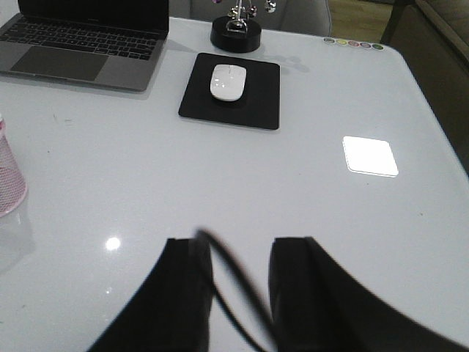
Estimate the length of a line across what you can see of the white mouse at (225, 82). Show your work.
Actual size: about 5.6 cm
Opposite edges: (211, 80), (244, 85)
Size in pixels = sqrt((244 - 211)^2 + (85 - 80)^2) = 33 px
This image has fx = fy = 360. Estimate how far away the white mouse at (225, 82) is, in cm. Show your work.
Distance = focal length * actual size / size in pixels = 360 * 5.6 / 33 = 61.1 cm
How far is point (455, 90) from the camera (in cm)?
114.0
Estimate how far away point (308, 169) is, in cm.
52.1
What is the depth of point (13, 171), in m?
0.406
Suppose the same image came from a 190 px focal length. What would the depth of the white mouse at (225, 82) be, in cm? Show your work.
Distance = focal length * actual size / size in pixels = 190 * 5.6 / 33 = 32.2 cm
